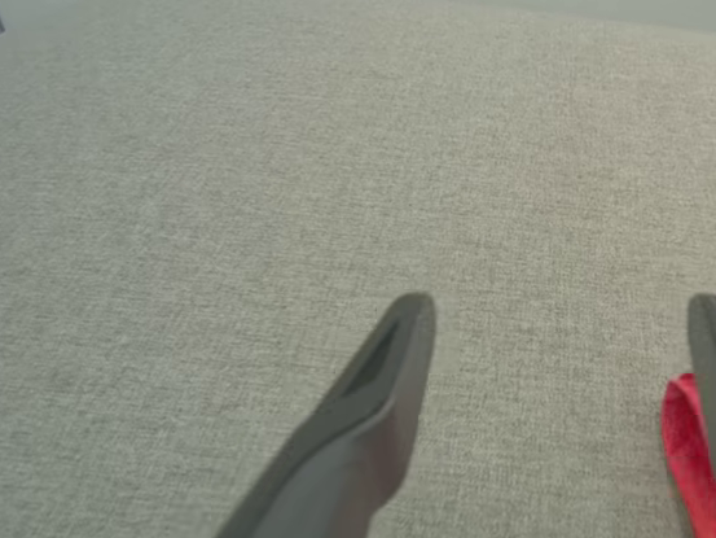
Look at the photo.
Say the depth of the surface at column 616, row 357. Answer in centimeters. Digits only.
17.7
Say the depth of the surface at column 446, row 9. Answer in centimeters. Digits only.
36.1
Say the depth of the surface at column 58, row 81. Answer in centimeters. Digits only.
33.2
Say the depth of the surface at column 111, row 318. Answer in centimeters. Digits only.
21.5
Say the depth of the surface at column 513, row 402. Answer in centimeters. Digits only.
17.3
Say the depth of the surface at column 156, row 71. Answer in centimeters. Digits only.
32.8
